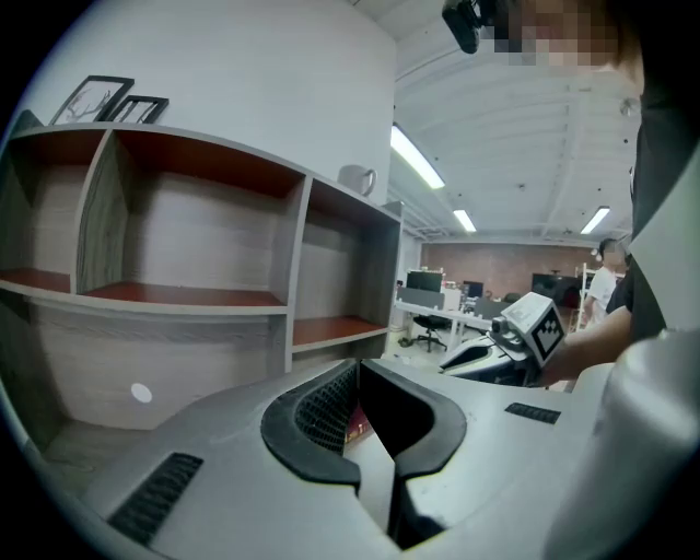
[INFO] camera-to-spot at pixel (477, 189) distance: 233 cm
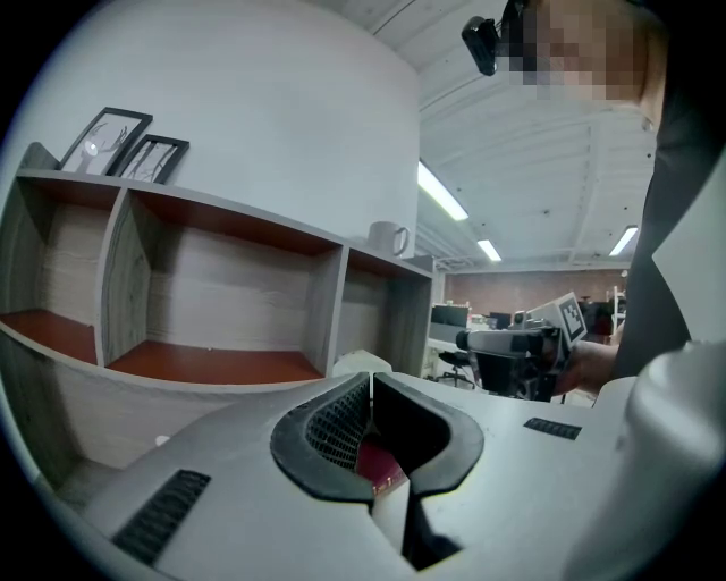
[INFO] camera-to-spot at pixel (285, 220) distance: 20 cm
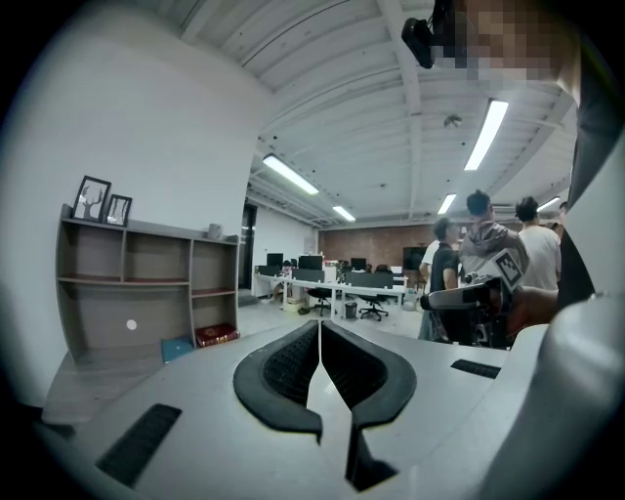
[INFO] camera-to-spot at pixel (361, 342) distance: 7 cm
